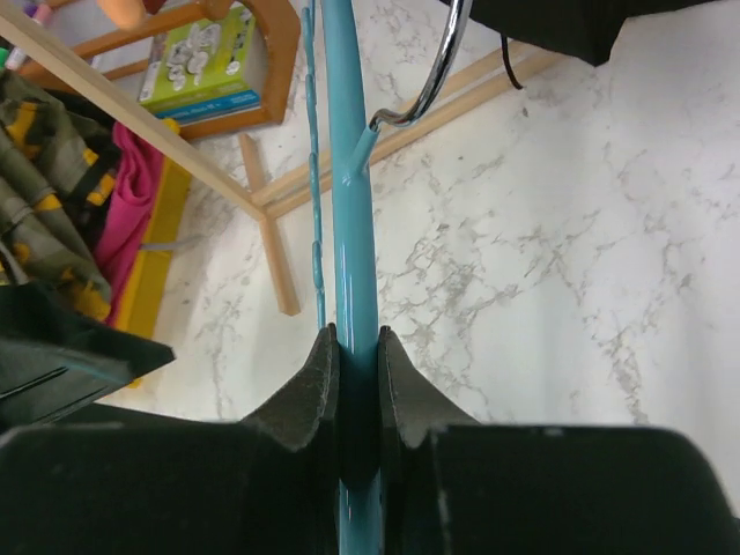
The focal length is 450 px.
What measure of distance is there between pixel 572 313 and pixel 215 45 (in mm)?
576

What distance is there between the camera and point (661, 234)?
38.4 centimetres

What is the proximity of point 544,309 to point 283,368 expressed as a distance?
0.272 metres

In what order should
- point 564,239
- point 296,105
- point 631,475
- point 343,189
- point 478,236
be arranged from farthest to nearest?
point 296,105 > point 478,236 > point 564,239 > point 343,189 > point 631,475

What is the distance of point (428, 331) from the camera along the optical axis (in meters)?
0.438

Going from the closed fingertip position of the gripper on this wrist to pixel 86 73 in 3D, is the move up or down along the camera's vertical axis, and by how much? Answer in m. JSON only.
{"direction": "up", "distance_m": 0.179}

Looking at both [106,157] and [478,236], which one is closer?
[478,236]

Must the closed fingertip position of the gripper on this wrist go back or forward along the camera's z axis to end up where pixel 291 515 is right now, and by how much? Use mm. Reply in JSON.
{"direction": "back", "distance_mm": 93}

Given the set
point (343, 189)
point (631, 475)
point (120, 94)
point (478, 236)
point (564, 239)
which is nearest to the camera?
point (631, 475)

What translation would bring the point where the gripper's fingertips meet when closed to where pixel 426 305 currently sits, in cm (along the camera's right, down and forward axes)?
(5.9, 0.6, 29.9)

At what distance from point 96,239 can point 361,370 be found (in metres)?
0.499

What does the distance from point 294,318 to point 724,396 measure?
0.390 meters

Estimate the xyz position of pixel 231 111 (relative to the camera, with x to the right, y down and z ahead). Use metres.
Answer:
(-0.192, -0.236, 0.636)

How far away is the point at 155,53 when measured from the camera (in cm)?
67.8

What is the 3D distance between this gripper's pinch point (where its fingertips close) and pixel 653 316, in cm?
32.1

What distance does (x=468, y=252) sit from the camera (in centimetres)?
44.8

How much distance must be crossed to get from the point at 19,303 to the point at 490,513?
0.395 metres

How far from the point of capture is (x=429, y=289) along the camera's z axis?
0.452m

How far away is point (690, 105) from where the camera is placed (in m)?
0.410

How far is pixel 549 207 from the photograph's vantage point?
0.431 m

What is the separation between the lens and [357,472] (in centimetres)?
11.6

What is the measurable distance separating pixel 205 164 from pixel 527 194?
0.322 meters

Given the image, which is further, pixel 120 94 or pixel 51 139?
pixel 51 139

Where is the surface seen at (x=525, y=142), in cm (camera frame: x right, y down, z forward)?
(16.2, -14.0, 46.3)

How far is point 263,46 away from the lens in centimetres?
60.8

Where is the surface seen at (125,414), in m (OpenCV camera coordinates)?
(-0.302, 0.169, 0.558)

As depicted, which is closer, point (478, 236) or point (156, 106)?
point (478, 236)
